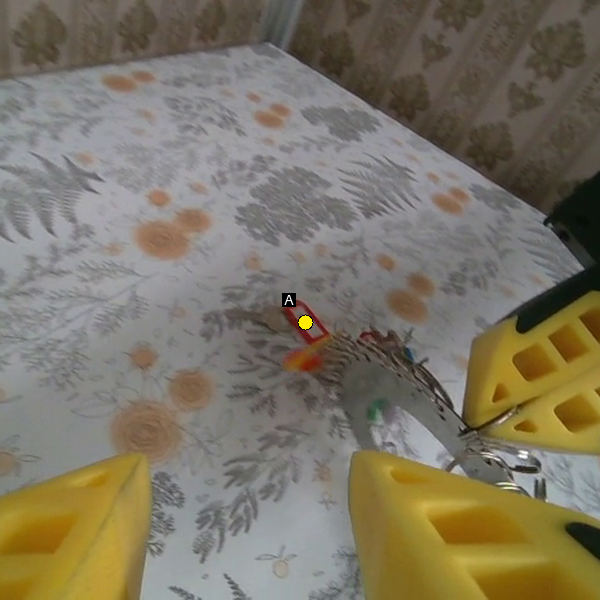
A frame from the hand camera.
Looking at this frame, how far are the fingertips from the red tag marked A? About 12.0 in.
